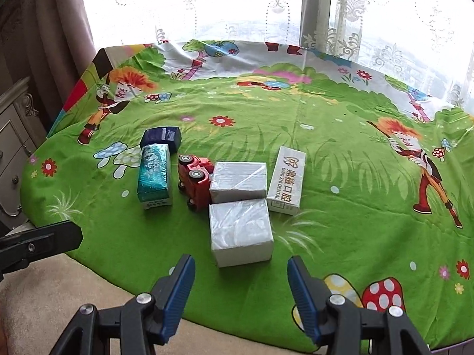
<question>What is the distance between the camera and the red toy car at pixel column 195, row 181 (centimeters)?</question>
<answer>about 17.4 cm</answer>
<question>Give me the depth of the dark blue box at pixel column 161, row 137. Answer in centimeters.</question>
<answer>about 23.2 cm</answer>
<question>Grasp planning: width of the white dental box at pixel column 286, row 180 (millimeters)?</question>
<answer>about 30 mm</answer>
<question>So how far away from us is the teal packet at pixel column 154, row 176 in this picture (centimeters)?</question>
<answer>about 18.7 cm</answer>
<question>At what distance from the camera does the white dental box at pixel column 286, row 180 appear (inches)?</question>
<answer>about 7.7 in</answer>
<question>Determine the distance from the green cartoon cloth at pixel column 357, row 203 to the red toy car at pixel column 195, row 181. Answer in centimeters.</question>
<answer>about 16.5 cm</answer>
